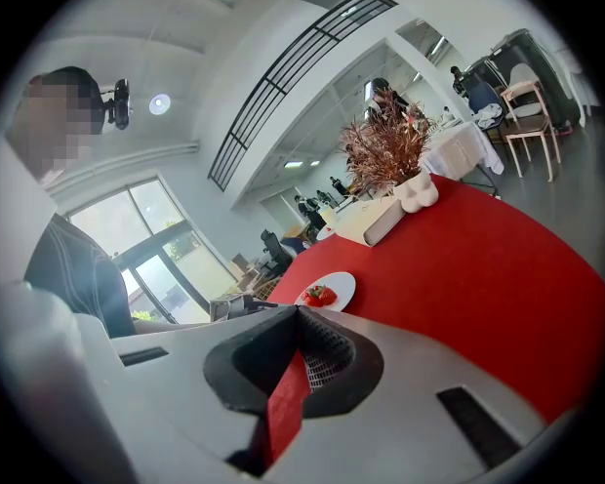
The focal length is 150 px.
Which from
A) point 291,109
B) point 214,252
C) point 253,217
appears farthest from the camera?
point 253,217

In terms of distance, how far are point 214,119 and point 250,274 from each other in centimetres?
390.8

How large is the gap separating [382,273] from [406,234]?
0.11m

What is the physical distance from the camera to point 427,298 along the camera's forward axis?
0.15 metres

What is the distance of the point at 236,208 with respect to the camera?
3.93 metres

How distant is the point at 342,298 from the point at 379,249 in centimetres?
14.0

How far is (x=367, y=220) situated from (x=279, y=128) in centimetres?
301.7

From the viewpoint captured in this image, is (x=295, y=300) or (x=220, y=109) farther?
(x=220, y=109)

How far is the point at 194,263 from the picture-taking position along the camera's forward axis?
2893mm

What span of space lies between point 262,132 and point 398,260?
3.37 m

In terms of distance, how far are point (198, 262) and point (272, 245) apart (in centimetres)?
188.7

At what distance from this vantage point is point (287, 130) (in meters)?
2.44

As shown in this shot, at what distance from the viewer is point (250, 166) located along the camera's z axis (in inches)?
119.73

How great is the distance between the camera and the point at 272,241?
272.1 cm

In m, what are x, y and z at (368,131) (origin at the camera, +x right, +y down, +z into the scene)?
(0.129, -0.215, 0.232)

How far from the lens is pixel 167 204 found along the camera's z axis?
9.296 feet

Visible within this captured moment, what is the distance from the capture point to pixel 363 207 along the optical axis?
18.86 inches

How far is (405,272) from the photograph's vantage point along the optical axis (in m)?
0.21

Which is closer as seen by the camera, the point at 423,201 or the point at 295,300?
the point at 423,201

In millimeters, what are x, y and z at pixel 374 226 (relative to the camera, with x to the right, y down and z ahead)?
(173, -36, 336)

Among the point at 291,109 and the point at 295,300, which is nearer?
the point at 295,300

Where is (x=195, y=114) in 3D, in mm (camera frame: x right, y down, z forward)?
(-2802, -3326, 2572)

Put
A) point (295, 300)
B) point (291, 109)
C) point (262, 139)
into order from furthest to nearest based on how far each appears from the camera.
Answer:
point (262, 139) > point (291, 109) > point (295, 300)
